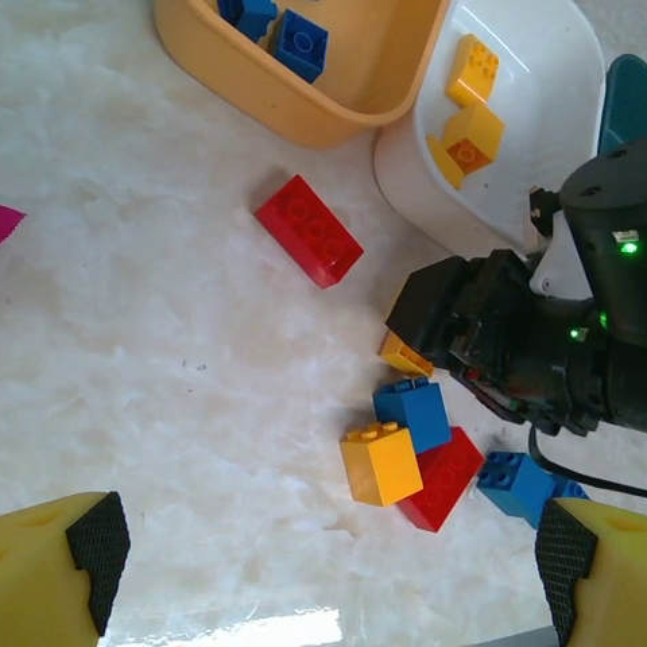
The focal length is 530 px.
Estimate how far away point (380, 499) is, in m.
0.31
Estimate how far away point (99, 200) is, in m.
0.28
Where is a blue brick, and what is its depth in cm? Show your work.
Location: (414, 411)
Edge pixels: (402, 380), (421, 453)
Span in the image = √((421 − 402)² + (453 − 380)²) = 75 px
Physical span ≈ 4.6 cm
Distance = focal length × physical span ÷ span in the image = 530 × 4.6 ÷ 75 = 32.5 cm
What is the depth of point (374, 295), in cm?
36.4
